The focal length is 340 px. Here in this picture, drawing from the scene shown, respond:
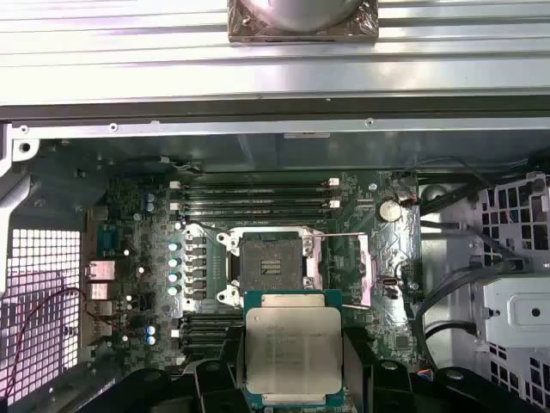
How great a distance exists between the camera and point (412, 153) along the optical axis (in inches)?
10.80

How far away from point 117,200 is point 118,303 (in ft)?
0.32

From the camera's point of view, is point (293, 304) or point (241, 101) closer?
point (293, 304)

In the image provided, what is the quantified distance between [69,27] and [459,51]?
41.7cm

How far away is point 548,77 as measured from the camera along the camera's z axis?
13.61 inches

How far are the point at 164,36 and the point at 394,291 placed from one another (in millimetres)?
358

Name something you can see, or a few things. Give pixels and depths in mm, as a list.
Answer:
- green motherboard (130, 225): 330 mm
- small flat square cpu (292, 353): 152 mm

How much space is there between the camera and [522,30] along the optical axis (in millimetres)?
349

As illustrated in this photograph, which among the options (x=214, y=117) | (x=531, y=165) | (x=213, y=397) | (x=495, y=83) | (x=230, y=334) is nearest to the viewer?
(x=213, y=397)

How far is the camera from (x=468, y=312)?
13.03 inches

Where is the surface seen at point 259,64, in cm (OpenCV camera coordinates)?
(-1.5, -15.7, 36.5)

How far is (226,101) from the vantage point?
0.18 metres

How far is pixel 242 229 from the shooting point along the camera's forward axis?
32.6 cm

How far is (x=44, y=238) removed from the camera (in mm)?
248

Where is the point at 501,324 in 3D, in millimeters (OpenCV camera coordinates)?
(161, 80, 237)

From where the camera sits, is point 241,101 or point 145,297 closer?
point 241,101

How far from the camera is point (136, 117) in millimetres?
185

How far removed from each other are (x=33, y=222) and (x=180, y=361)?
175 mm
